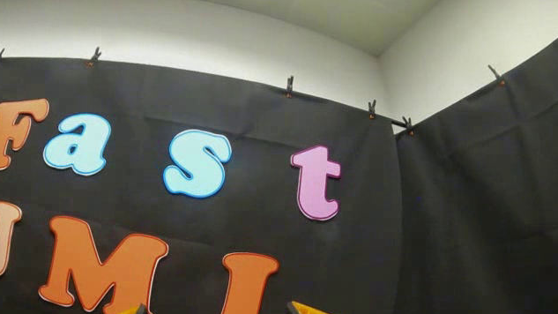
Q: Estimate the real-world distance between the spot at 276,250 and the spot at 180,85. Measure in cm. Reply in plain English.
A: I'd say 68.6 centimetres.
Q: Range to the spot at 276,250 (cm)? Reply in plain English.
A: Around 76.0 centimetres.
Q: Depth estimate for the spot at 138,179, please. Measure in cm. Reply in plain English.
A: The camera is 71.9 centimetres from the spot at 138,179.
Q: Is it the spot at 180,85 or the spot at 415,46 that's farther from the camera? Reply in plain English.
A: That would be the spot at 415,46.
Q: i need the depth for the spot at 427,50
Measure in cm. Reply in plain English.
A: Maybe 201.5 centimetres.
